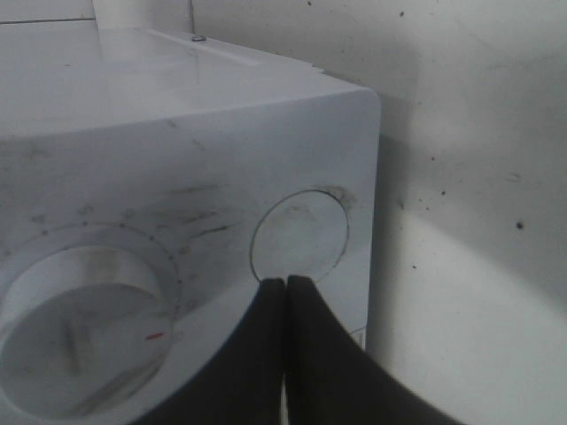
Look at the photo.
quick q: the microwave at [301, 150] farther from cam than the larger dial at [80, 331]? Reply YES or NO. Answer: YES.
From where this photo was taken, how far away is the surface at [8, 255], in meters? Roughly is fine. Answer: About 0.10 meters.
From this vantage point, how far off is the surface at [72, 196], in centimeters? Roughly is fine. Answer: About 10 centimeters.
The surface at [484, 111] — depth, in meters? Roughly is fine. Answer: About 0.12 meters.
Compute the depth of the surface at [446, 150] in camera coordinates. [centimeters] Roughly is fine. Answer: About 14 centimeters.
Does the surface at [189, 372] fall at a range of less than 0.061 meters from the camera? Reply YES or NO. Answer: NO.
